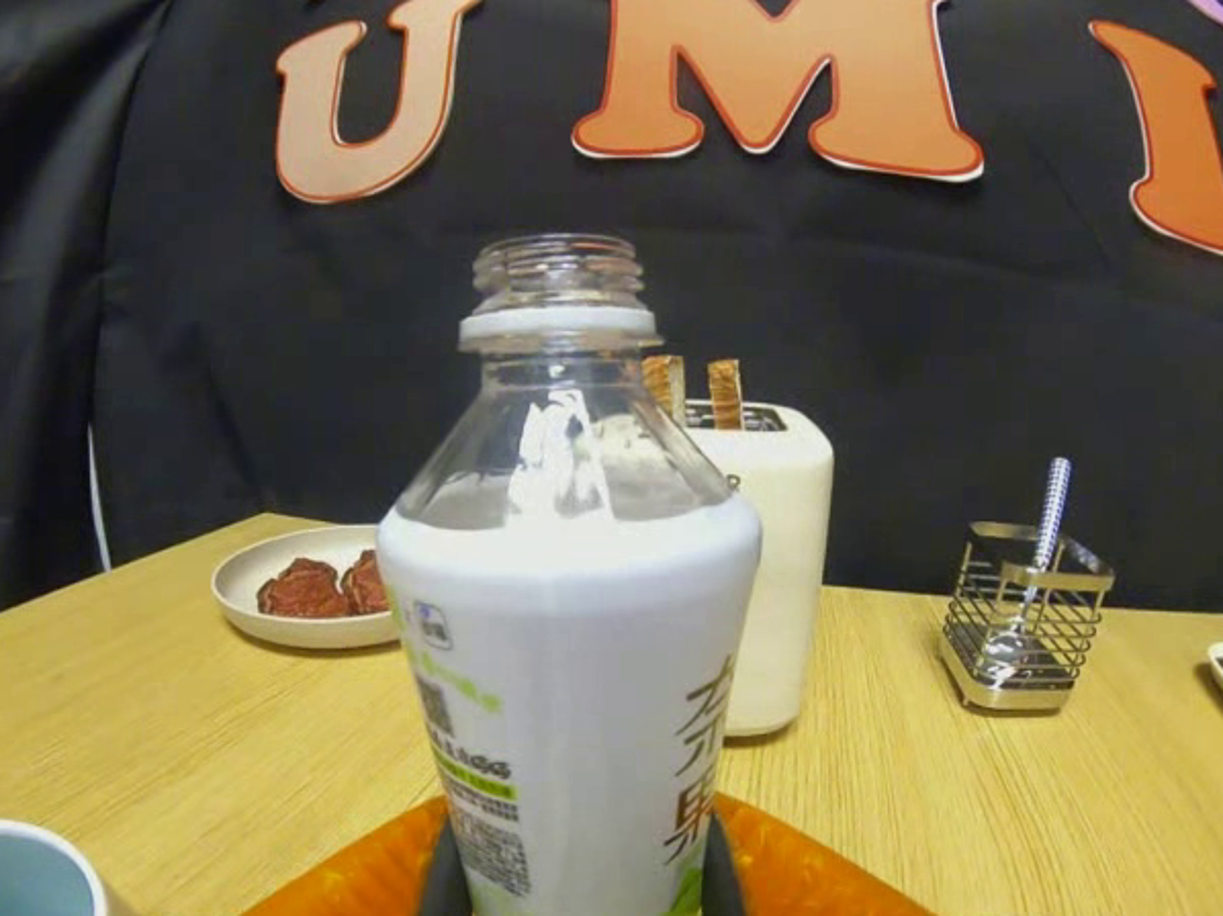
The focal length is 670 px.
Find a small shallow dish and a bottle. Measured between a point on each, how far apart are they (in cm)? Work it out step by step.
Small shallow dish: at (256, 561), depth ≈ 49.0 cm
Bottle: at (565, 530), depth ≈ 8.0 cm
Difference in the image plane ≈ 26.3 cm
Depth difference = 49.0 - 8.0 = 41.0 cm
Distance = sqrt(difference in the image plane^2 + depth difference^2) = sqrt(26.3^2 + 41.0^2) = 48.7 cm
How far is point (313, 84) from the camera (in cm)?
54.2
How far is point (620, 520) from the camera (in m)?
0.082
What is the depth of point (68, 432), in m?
0.726
